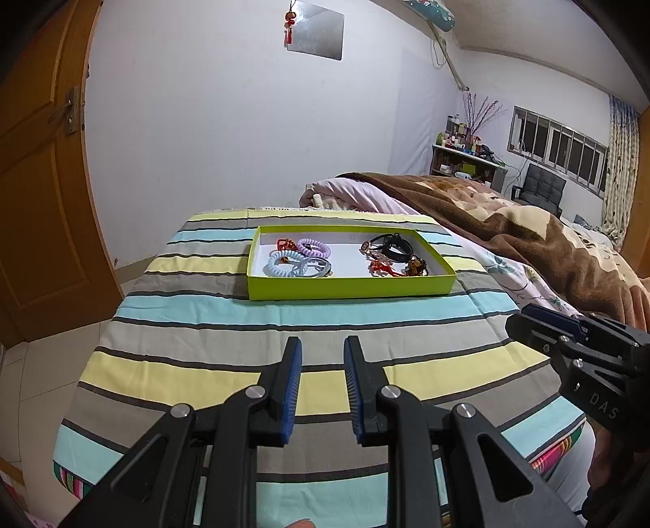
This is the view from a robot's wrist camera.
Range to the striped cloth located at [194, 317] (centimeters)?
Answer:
25.8cm.
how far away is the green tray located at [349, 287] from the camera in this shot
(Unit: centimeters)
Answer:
29.6cm.
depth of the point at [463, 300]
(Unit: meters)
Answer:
0.321m.
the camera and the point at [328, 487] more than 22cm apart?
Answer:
No.
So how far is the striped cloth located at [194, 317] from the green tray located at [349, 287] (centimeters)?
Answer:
18.6cm.
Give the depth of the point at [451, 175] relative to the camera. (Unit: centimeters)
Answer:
206.7cm.
